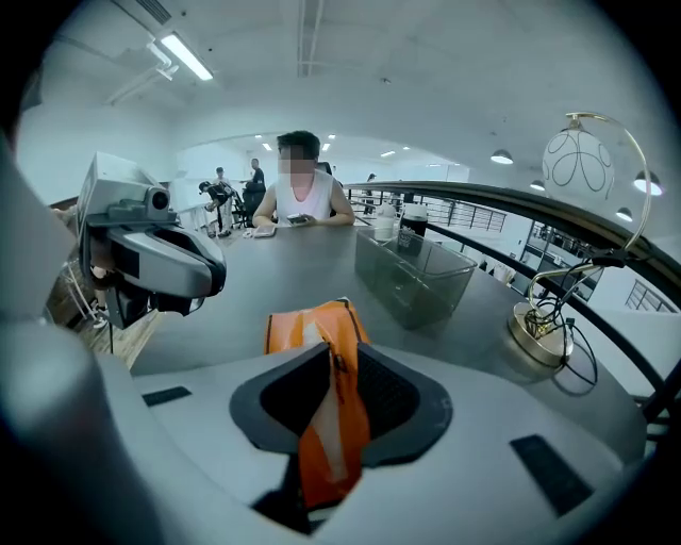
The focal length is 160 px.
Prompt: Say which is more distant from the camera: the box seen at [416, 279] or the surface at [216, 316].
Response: the surface at [216, 316]

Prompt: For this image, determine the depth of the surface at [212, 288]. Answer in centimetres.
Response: 9.1 cm

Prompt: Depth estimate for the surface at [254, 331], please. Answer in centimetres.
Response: 20.6 cm

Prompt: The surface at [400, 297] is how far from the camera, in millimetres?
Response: 225 mm

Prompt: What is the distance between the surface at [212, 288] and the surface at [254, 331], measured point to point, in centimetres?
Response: 14.3 cm

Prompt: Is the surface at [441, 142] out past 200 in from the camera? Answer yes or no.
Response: no

